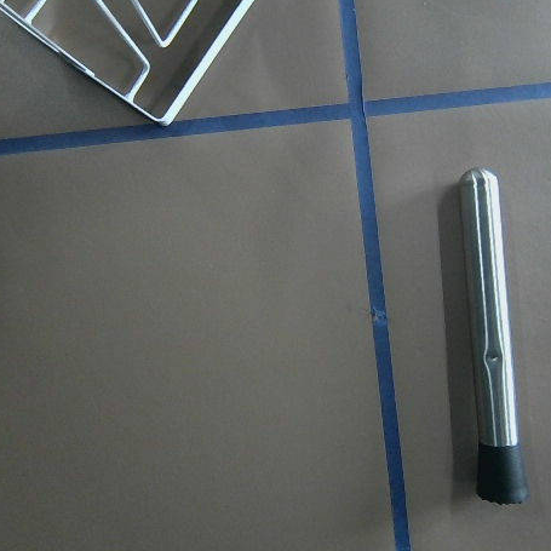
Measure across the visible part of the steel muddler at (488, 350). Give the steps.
Real size ~ 20.9 cm
Opposite edges: (471, 170), (504, 504)
Apparent size = sqrt((504 - 471)**2 + (504 - 170)**2) = 336 px
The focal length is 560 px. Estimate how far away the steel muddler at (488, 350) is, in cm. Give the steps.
Distance = focal length * real size / apparent size = 560 * 20.9 / 336 = 34.8 cm
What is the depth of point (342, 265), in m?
0.363
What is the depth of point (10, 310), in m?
0.357
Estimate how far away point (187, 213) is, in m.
0.360
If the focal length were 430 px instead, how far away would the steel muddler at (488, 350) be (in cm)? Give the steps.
Distance = focal length * real size / apparent size = 430 * 20.9 / 336 = 26.7 cm
